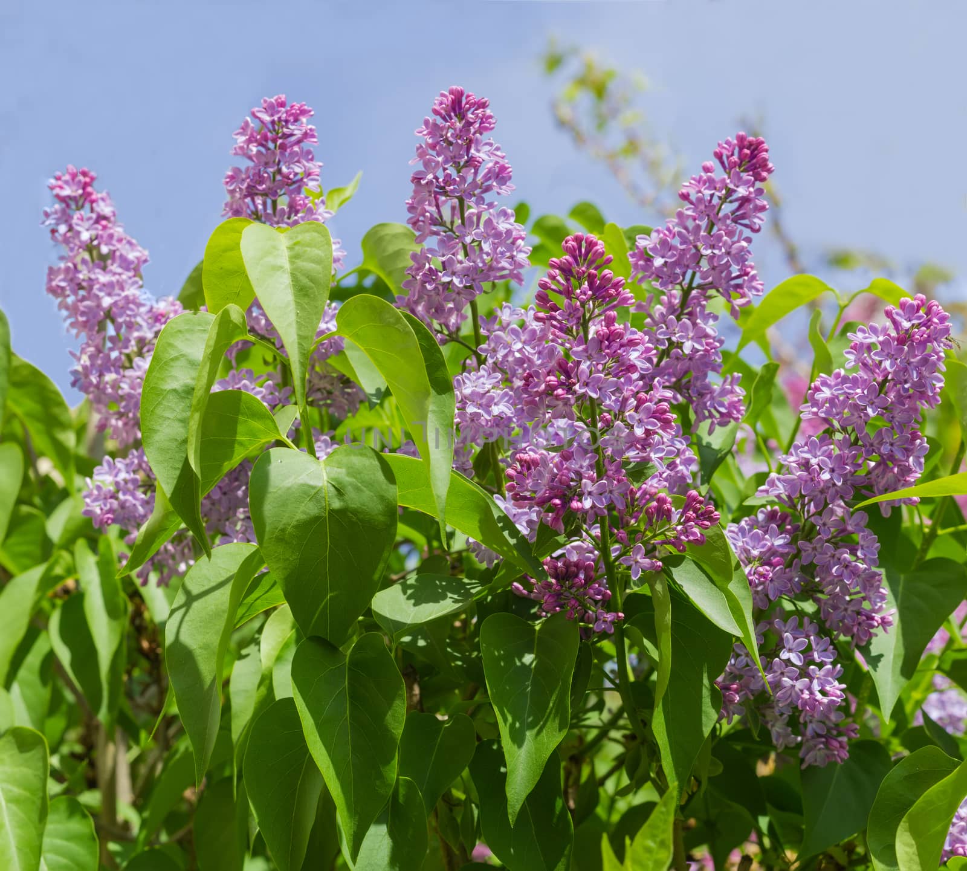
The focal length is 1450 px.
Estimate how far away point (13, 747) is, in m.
0.650
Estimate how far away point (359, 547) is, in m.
0.525
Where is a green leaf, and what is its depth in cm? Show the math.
Location: (174, 414)
Edges: (176, 317), (207, 551)
Size in pixels = √((207 - 176)² + (551 - 317)²) = 236 px
Physical size ≈ 8.7 cm
Depth = focal length × physical size / size in pixels = 1450 × 8.7 / 236 = 53.5 cm
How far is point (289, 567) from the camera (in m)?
0.519
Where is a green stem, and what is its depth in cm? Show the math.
Location: (614, 596)
Edges: (591, 402), (643, 744)
Size in pixels = √((643 - 591)² + (744 - 402)²) = 346 px
Physical size ≈ 13.9 cm
Depth = focal length × physical size / size in pixels = 1450 × 13.9 / 346 = 58.3 cm
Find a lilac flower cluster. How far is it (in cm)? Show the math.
Location: (141, 317)
Edges: (141, 576), (265, 101)
Size in pixels = √((265 - 141)² + (576 - 101)²) = 491 px
Physical size ≈ 24.0 cm
Depth = focal length × physical size / size in pixels = 1450 × 24.0 / 491 = 70.9 cm
